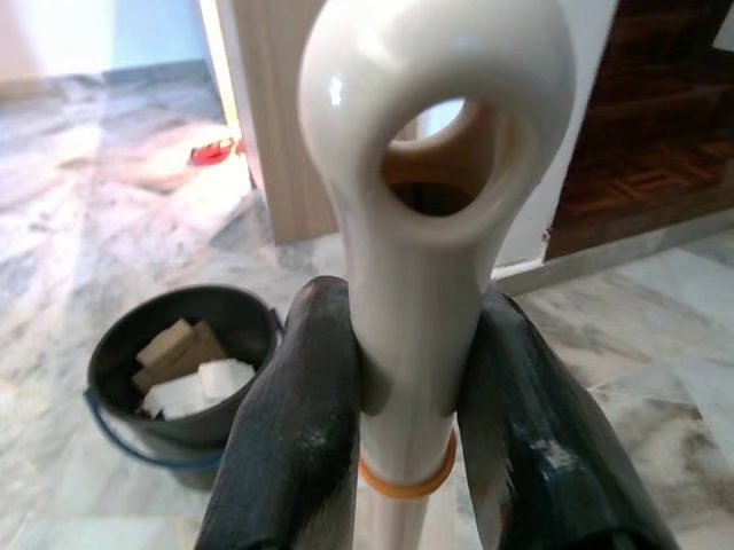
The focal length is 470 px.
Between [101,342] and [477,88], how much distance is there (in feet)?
2.692

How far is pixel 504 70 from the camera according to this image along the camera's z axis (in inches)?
2.42

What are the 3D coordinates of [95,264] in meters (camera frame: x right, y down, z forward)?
(-0.784, -0.029, 1.326)

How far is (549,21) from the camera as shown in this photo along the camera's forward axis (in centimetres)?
6.1

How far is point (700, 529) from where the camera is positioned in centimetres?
78.3

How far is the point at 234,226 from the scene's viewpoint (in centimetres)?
145.2

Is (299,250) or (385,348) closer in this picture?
(385,348)

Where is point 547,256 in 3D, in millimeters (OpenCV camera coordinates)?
(425, -44, 1130)

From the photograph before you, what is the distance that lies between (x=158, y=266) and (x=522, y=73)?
1389mm

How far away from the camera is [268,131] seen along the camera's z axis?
1.152 m

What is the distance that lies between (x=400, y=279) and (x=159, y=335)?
856 mm

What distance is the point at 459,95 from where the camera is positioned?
6.1 cm

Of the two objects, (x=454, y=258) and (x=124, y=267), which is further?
(x=124, y=267)

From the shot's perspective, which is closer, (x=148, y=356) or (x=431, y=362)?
(x=431, y=362)

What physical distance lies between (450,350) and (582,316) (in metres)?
1.157

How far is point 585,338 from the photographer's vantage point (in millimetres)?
1062

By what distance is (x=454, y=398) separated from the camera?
0.084 metres

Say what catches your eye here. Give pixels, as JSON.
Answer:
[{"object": "broom handle", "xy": [431, 138]}]
